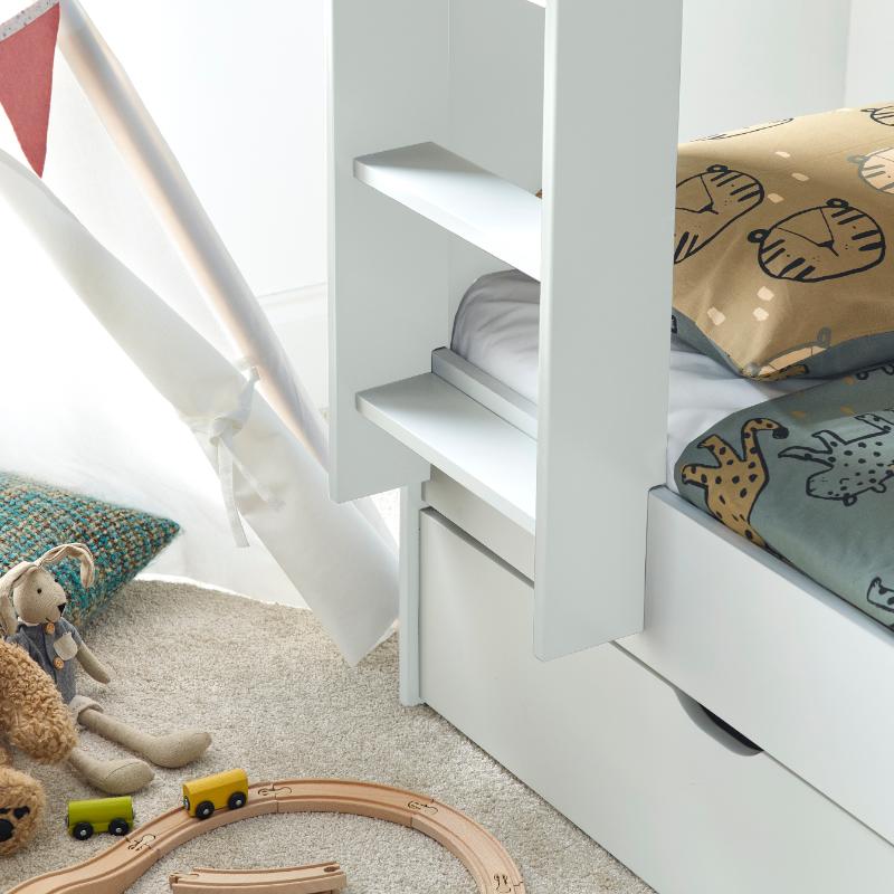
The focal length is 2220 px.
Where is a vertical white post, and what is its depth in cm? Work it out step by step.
Location: (409, 596)
Endpoints: (409, 486), (409, 705)
Span in the image = 705 - 486 = 219 px
True span ≈ 30.1 cm
Distance = focal length · true span / span in the image = 2220 · 30.1 / 219 = 305.1 cm
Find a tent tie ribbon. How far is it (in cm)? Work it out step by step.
Location: (228, 458)
Endpoints: (241, 545), (250, 369)
Span in the image = √((250 - 241)² + (545 - 369)²) = 176 px
True span ≈ 25.0 cm
Distance = focal length · true span / span in the image = 2220 · 25.0 / 176 = 315.3 cm
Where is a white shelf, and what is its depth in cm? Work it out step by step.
Location: (459, 199)
Endpoints: (361, 157), (540, 244)
Span in the image = √((540 - 361)² + (244 - 157)²) = 199 px
True span ≈ 22.8 cm
Distance = focal length · true span / span in the image = 2220 · 22.8 / 199 = 254.4 cm
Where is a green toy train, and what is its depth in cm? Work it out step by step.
Location: (100, 817)
Endpoints: (66, 821), (132, 812)
Span in the image = √((132 - 66)² + (821 - 812)²) = 67 px
True span ≈ 8.4 cm
Distance = focal length · true span / span in the image = 2220 · 8.4 / 67 = 278.3 cm
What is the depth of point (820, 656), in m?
2.358
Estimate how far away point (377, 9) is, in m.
2.687
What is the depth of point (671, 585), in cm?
253.8
